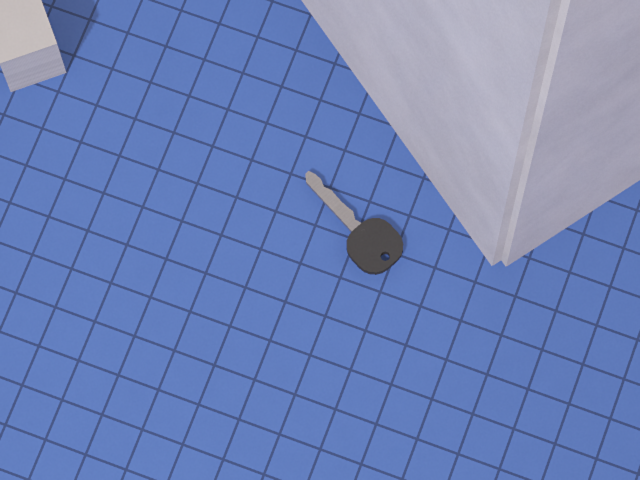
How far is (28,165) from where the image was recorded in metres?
0.967

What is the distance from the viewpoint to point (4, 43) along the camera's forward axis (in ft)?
3.110

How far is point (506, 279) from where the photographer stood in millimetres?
950

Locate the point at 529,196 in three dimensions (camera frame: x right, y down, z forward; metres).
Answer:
(0.080, -0.017, 0.868)

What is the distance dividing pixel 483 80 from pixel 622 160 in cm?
13.0

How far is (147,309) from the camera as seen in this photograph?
37.33 inches

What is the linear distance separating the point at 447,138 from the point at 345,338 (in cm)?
10.2

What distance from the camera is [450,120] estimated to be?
0.874 m

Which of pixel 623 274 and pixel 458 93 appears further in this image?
pixel 623 274

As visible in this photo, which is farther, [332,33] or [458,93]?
[332,33]

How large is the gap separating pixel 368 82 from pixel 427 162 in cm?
4.4

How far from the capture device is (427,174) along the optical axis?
0.962 meters

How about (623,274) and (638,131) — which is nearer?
(638,131)

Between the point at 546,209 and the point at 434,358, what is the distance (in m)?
0.083

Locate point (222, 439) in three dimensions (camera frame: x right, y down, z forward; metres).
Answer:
(-0.040, 0.082, 0.931)

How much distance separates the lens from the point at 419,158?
959 mm

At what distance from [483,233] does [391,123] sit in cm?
7.0

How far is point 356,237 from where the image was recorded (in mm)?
953

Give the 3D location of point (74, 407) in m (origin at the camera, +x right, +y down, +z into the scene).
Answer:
(-0.101, 0.069, 0.936)

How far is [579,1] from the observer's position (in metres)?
0.688

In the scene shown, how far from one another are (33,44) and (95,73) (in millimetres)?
40
